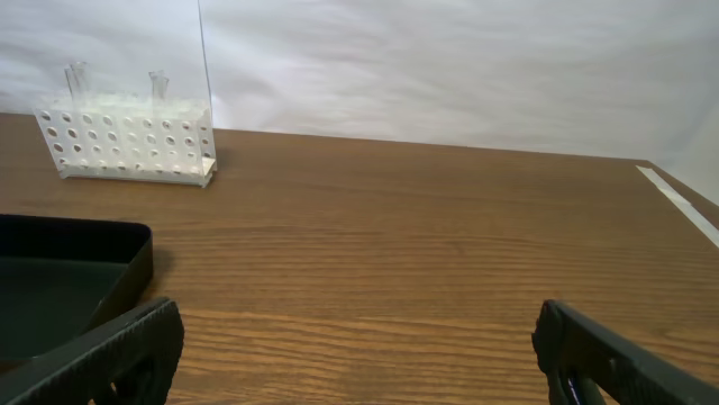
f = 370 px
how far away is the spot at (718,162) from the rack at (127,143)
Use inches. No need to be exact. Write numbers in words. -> Thirty-eight inches
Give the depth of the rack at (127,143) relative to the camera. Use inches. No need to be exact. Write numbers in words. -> Seventeen inches
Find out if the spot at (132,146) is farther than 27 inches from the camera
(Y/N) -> N
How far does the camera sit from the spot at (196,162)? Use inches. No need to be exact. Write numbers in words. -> Eighteen inches
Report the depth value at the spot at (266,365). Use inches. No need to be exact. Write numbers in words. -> Ten inches
